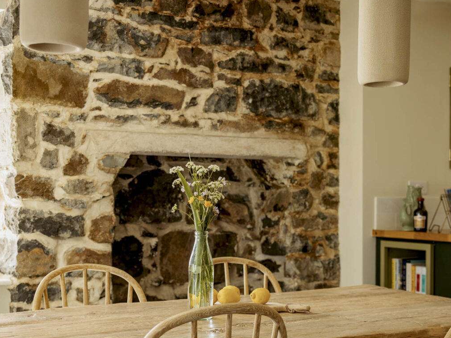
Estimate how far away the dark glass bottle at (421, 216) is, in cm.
397.5
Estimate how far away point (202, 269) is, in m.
2.113
